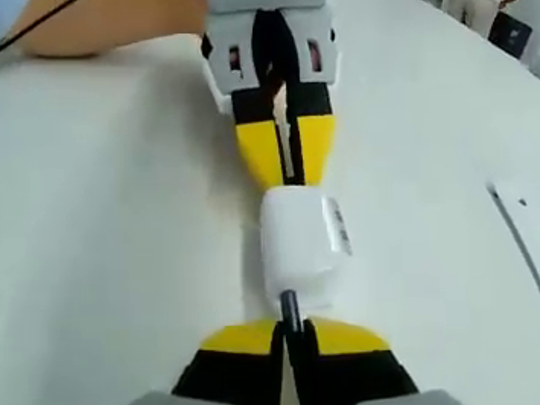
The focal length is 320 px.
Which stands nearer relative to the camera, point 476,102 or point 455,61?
point 476,102

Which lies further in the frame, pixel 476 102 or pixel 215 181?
pixel 476 102

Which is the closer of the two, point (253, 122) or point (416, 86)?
point (253, 122)

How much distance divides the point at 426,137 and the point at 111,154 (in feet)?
0.879

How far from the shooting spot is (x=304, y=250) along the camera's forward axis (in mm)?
128

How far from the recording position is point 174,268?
15.2 centimetres

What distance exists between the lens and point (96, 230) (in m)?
0.159

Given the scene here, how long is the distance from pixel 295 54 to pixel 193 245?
123 millimetres

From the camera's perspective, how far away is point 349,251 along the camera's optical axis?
0.131 metres

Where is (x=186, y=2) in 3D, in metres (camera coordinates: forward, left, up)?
(0.252, 0.082, 0.185)

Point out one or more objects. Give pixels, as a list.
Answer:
- Type-C cable (286, 305)

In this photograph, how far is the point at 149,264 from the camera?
0.152 m

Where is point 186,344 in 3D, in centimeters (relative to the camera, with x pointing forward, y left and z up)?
(12.7, 3.7, -6.2)

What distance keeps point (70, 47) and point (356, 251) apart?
13.70 inches

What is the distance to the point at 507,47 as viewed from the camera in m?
1.841

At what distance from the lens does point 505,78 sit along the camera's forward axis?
525mm

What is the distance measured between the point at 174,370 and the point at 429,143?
26.8cm

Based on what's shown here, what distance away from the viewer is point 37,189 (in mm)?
169
